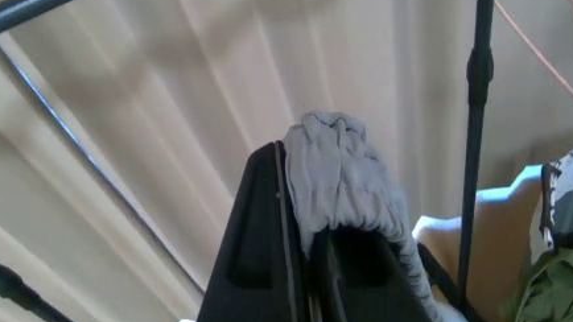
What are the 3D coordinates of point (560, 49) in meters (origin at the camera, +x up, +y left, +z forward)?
(0.253, -0.617, 1.027)

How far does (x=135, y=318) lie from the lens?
1152 millimetres

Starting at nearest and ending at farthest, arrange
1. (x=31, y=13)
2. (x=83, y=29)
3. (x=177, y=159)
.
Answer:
(x=31, y=13) < (x=83, y=29) < (x=177, y=159)

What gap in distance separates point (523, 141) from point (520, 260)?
1.065 feet

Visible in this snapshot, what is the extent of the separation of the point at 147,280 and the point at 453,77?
0.894m

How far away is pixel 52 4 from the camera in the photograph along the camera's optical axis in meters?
0.341

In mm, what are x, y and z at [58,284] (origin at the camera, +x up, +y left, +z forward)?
(-283, 525, 944)

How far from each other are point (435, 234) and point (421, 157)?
0.326 meters

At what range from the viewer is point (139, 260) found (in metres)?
1.024

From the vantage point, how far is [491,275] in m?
1.204

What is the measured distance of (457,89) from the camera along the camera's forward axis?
98.5cm

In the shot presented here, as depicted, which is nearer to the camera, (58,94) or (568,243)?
(58,94)

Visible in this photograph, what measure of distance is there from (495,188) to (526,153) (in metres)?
0.130

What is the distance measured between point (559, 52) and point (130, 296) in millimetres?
1203

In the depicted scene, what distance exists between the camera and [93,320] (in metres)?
1.082

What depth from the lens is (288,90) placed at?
0.816 metres

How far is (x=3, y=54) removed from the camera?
59.2 cm

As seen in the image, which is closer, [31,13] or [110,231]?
[31,13]

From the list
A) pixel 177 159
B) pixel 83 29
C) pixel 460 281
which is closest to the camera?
pixel 83 29

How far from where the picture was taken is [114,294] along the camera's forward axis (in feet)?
3.489

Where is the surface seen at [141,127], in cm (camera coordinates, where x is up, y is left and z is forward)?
(6.4, 27.5, 79.7)

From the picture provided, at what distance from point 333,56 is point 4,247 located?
0.764 m

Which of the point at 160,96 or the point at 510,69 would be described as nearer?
the point at 160,96
